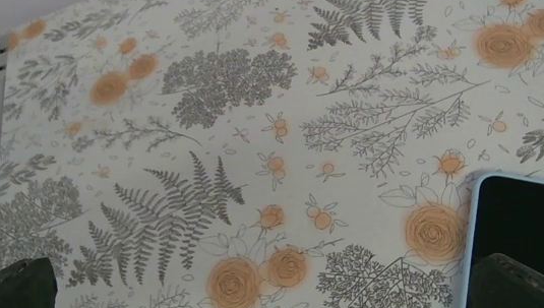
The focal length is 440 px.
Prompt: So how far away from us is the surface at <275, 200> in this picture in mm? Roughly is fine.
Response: Approximately 346 mm.

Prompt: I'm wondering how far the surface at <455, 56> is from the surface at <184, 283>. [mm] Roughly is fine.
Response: Approximately 284 mm.

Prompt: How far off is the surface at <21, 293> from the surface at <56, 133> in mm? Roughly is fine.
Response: Approximately 380 mm.

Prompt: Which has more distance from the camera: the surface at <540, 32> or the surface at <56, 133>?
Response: The surface at <56, 133>.

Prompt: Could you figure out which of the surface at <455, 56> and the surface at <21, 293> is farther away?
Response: The surface at <455, 56>.

